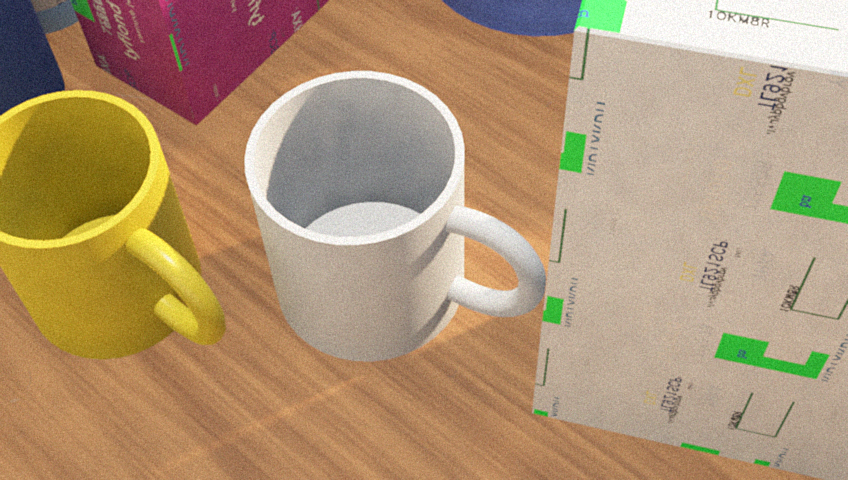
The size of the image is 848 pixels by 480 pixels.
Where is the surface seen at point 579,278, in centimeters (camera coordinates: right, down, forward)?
(4.7, 1.2, 35.3)

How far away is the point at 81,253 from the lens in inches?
15.62

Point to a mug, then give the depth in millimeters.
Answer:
(105,267), 408 millimeters

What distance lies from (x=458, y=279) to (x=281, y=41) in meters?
0.169

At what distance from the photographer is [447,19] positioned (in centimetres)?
55.4

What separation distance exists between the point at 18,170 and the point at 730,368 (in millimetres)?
271

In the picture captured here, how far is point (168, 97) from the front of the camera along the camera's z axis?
0.518m

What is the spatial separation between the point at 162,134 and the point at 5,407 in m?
0.141

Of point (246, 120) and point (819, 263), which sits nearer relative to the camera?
point (819, 263)

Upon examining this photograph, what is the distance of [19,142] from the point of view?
1.425 feet

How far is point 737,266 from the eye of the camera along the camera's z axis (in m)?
0.327

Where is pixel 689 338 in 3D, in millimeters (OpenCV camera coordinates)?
(84, 31, 365)

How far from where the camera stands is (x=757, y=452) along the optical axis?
416 mm

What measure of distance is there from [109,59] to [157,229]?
5.63 inches

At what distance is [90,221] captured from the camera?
489mm

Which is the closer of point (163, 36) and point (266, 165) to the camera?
point (266, 165)

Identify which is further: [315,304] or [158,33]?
[158,33]

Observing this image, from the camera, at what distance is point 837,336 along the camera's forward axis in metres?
0.342
